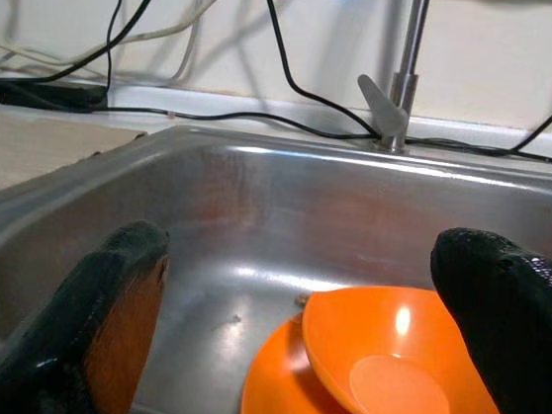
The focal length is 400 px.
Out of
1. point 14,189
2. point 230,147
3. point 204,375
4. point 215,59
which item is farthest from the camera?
point 215,59

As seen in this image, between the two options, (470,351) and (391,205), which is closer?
(470,351)

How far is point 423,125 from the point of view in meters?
0.507

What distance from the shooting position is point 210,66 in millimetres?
543

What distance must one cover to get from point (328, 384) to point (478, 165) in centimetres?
29.5

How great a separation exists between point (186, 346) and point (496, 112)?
45.8 centimetres

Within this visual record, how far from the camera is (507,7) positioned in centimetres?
44.7

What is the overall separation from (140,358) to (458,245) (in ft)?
0.236

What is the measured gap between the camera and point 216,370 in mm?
377

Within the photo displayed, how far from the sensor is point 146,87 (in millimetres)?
565

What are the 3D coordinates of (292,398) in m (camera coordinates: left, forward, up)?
(-0.014, 0.334, -0.163)

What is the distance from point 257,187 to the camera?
0.461 m

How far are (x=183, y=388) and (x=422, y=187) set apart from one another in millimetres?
319

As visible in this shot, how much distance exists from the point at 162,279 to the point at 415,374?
0.349m

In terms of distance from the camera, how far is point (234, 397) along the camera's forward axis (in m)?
0.348

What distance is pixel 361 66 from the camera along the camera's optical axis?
50.5cm

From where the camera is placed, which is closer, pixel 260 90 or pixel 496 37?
pixel 496 37

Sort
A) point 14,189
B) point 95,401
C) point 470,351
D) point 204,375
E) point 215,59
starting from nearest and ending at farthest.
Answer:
point 95,401 < point 470,351 < point 14,189 < point 204,375 < point 215,59

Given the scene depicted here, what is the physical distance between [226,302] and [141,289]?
395mm

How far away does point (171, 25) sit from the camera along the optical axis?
20.58 inches

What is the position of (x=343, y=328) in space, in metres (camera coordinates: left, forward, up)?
(-0.065, 0.381, -0.117)

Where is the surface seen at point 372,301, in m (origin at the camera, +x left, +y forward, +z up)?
(-0.099, 0.405, -0.097)

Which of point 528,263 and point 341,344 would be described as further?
point 341,344
